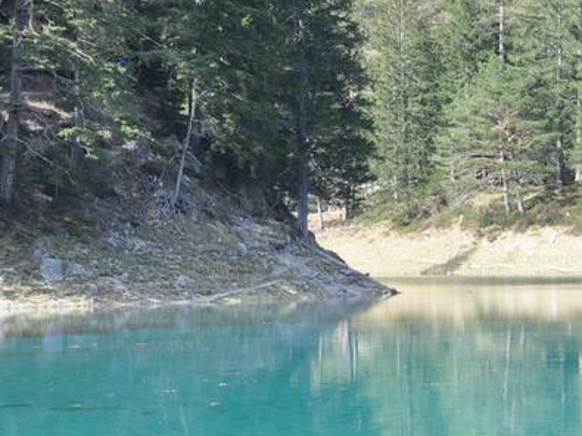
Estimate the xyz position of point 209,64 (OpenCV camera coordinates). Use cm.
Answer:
(-244, -470, 4413)

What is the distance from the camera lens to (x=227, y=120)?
148 ft

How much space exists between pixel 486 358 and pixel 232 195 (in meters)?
25.7

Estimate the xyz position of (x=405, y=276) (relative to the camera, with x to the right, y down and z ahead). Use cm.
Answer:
(561, 285, 6941)

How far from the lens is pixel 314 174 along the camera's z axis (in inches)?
2181

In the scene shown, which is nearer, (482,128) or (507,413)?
(507,413)

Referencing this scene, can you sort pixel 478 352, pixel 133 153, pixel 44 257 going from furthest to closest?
pixel 133 153
pixel 44 257
pixel 478 352

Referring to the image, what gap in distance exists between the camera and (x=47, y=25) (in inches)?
1626

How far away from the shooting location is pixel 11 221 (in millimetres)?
40421

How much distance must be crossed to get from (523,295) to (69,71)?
52.8ft

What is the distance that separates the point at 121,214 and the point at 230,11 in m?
8.89

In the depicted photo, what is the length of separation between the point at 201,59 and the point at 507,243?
35.2 metres

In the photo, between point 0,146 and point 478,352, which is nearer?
point 478,352

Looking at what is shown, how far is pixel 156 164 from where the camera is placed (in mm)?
46979

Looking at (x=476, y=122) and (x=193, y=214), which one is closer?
(x=193, y=214)

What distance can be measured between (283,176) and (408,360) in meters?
28.3

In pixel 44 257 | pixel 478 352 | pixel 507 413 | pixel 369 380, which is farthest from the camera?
pixel 44 257

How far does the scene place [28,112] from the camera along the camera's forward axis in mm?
44195

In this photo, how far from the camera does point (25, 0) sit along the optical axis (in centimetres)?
4109

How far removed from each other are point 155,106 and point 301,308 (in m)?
12.7

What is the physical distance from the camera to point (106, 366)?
23.9 meters

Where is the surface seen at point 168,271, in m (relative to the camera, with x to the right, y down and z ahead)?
(-3.47, 1.55, 41.46)

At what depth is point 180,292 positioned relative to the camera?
133 feet
